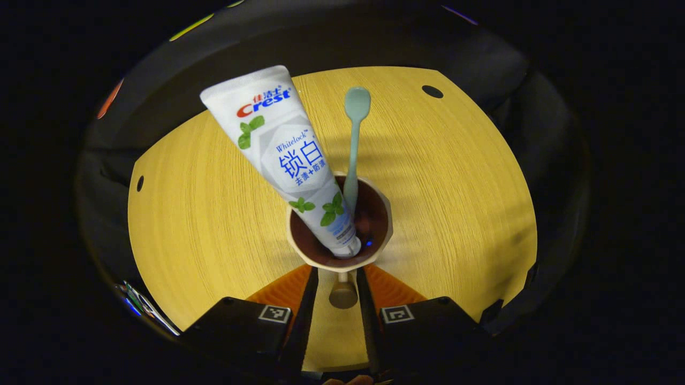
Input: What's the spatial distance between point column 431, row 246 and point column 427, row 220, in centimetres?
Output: Roughly 4.2 cm in a straight line.
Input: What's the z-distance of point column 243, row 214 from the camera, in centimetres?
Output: Around 23.2 cm.
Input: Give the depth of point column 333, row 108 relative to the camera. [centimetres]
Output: It's about 27.8 cm away.
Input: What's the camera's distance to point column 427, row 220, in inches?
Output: 8.6 in from the camera.
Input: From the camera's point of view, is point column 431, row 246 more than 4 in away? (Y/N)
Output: Y
